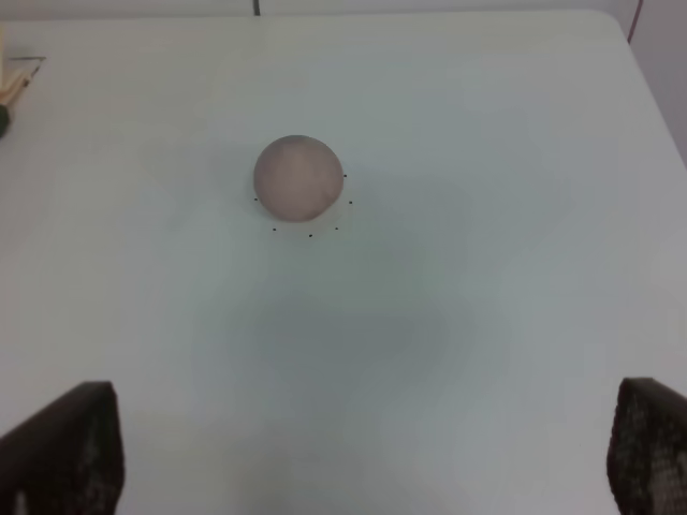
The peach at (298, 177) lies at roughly 473 mm from the camera.
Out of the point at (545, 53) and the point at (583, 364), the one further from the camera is the point at (545, 53).
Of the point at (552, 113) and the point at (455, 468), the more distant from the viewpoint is the point at (552, 113).
